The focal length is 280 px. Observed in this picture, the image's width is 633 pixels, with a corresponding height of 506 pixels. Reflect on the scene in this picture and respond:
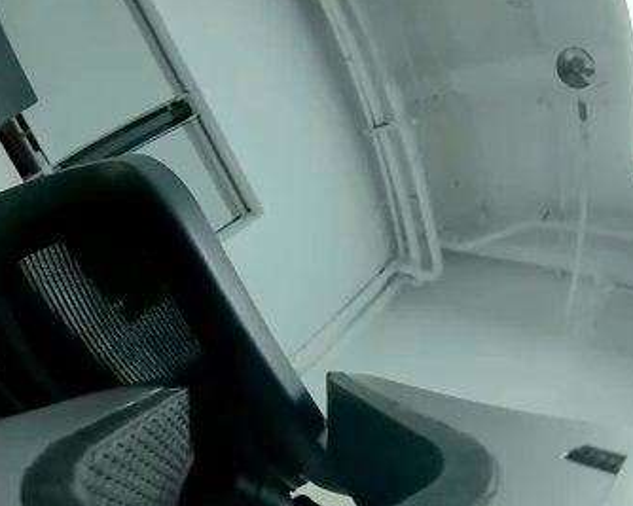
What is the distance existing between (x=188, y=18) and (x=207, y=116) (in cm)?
57.5

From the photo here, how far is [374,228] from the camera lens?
2.372 m

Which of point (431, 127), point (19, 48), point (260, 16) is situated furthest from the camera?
point (431, 127)

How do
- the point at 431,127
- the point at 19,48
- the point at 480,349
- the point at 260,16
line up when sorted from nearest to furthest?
the point at 19,48
the point at 260,16
the point at 480,349
the point at 431,127

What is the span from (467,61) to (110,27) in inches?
92.08

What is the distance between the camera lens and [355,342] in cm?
232.8

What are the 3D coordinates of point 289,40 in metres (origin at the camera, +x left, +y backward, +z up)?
(0.130, -1.584, 1.375)

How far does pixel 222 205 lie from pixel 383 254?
1460mm

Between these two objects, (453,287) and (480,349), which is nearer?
(480,349)

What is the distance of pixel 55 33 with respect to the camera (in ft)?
2.745

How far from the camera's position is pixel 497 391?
168.7cm

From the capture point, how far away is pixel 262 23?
1.446 metres

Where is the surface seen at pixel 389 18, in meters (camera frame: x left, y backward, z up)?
(-0.608, -1.755, 1.707)

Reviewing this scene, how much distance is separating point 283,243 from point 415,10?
1980 mm

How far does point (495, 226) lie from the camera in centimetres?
237.8

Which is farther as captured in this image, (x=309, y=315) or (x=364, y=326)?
(x=364, y=326)

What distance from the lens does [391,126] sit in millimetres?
1800

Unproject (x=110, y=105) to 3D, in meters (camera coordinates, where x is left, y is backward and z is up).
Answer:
(1.035, -1.124, 0.770)

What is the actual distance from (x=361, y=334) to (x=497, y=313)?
1.099m

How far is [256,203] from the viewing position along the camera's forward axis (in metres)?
1.684

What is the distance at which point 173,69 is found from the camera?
1.291m

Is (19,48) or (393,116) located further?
(393,116)

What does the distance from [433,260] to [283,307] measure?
48.62 inches
